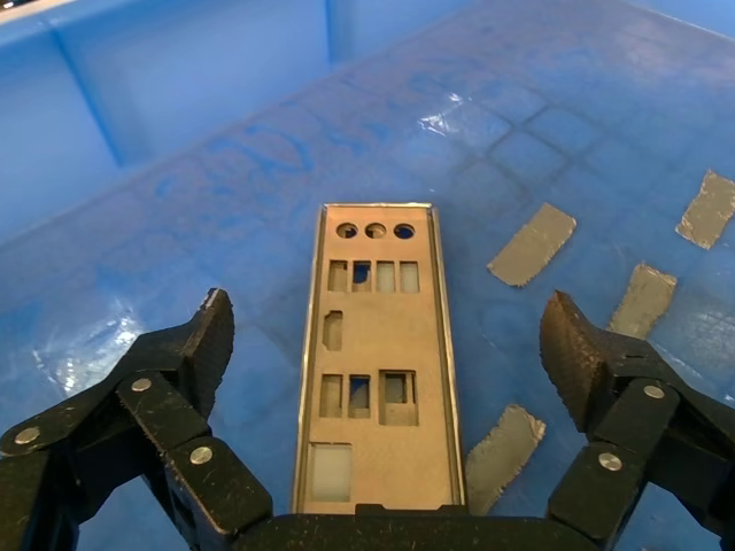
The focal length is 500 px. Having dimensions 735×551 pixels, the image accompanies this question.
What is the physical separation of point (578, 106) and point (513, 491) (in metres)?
0.190

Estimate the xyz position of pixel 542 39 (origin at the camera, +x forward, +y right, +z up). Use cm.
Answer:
(28.3, 9.9, 13.3)

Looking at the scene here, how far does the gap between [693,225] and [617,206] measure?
0.029m

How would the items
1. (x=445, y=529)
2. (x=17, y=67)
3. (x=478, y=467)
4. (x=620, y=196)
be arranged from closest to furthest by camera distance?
(x=445, y=529) → (x=478, y=467) → (x=17, y=67) → (x=620, y=196)

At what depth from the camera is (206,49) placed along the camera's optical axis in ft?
0.701

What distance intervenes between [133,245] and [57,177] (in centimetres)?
4.4

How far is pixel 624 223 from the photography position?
0.199 m

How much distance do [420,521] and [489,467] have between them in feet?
0.262

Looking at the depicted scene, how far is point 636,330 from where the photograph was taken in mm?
169

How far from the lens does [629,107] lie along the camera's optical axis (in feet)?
0.804

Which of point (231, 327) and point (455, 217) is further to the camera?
point (455, 217)

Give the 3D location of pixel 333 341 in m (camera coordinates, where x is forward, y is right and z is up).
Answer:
(0.162, -0.011, -0.021)

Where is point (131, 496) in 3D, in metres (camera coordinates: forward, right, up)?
(0.141, -0.068, -0.063)

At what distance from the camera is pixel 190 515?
81mm

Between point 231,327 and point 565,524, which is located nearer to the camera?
point 565,524

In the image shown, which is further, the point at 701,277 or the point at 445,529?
the point at 701,277

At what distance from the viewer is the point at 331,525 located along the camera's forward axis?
70 mm

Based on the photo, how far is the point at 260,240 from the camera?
7.77 inches

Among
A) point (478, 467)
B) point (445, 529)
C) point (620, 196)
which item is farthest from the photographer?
point (620, 196)

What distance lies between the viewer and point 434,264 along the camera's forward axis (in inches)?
6.99

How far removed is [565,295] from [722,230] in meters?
0.093

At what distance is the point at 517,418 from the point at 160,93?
7.44 inches

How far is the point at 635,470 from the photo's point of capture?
3.25 inches
